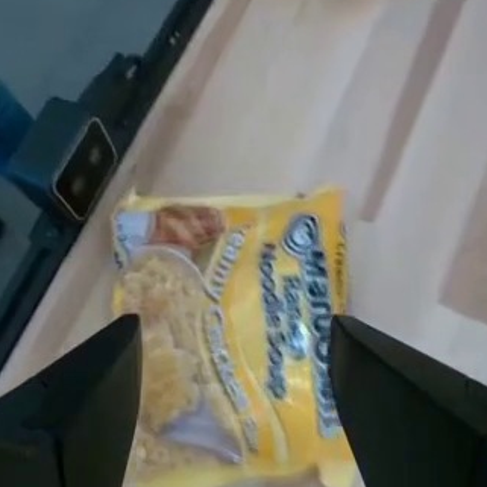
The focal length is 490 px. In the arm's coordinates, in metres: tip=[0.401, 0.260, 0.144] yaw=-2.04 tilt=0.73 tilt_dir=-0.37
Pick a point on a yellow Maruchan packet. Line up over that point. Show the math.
Yellow Maruchan packet: at (231, 260)
Where the gripper would land: (239, 387)
Error right in the picture ≈ -0.003 m
Error up in the picture ≈ 0.056 m
Picture right, in the arm's axes = (cos(yaw), sin(yaw)) = (cos(-2.04), sin(-2.04)) = (-0.452, -0.892)
Picture up, in the arm's axes = (-sin(yaw), cos(yaw)) = (0.892, -0.452)
Move = error right × picture right + error up × picture up = -0.003 × (-0.452, -0.892) + 0.056 × (0.892, -0.452) = (0.051, -0.023) m
New position = tip + move = (0.401, 0.260) + (0.051, -0.023) = (0.452, 0.237) m
Length of the move = √(0.051² + (-0.023)²) = 0.056 m
Lined up already (within 0.02 m)? 0.056 ≥ 0.02, so no
